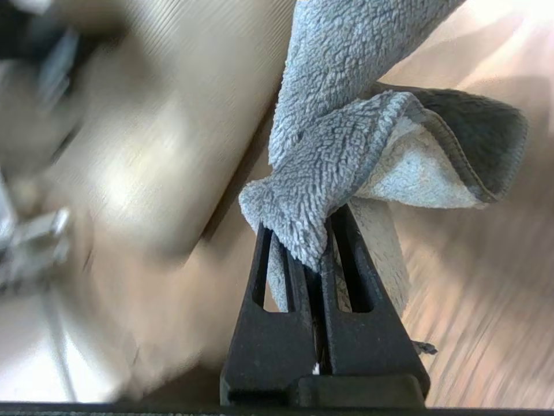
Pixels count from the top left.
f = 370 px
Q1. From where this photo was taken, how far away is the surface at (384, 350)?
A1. 7.6 cm

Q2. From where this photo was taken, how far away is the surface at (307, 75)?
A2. 11.4 cm

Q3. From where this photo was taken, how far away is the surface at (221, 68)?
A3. 29.9 cm

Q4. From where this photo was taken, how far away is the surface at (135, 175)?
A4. 38.9 cm

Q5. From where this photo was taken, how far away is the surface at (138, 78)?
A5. 32.1 cm

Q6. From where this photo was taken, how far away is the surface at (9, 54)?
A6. 26.5 cm

